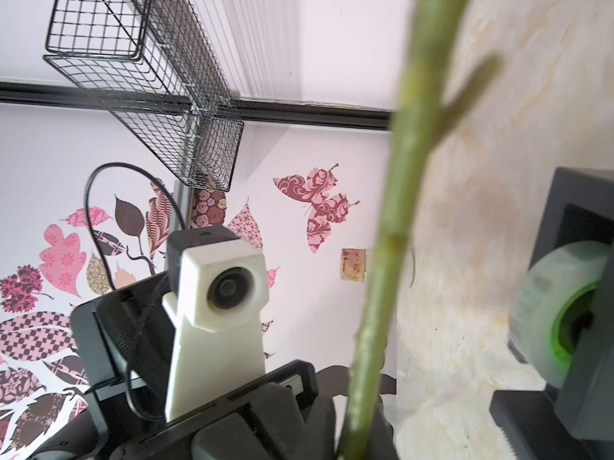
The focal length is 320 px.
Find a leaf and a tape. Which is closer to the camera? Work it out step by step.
Leaf: pixel (64, 260), depth: about 63.6 cm
Tape: pixel (550, 314), depth: about 11.0 cm
Comparison: 11.0 < 63.6
Closer: tape
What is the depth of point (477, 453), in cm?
27.9
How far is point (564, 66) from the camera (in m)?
0.20
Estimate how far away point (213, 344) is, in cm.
16.0
